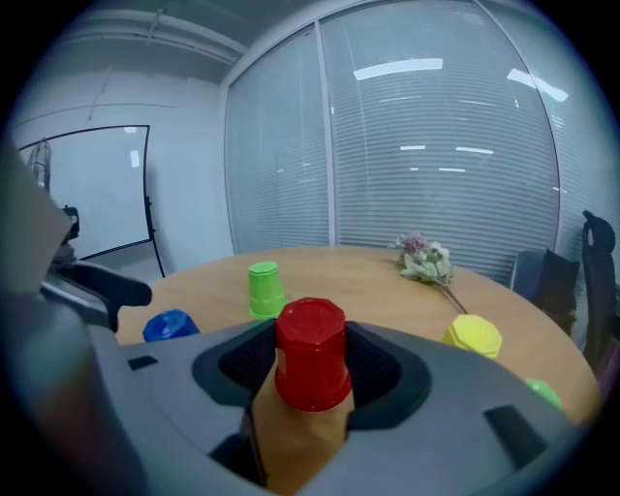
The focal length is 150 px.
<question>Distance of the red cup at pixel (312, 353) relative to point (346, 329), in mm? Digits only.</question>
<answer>28</answer>
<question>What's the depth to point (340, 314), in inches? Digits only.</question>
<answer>4</answer>
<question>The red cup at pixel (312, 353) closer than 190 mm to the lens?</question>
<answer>Yes</answer>
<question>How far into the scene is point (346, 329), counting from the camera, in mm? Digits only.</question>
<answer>91</answer>
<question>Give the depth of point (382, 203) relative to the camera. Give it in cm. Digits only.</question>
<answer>58</answer>
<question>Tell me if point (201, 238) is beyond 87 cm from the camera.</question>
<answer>Yes</answer>
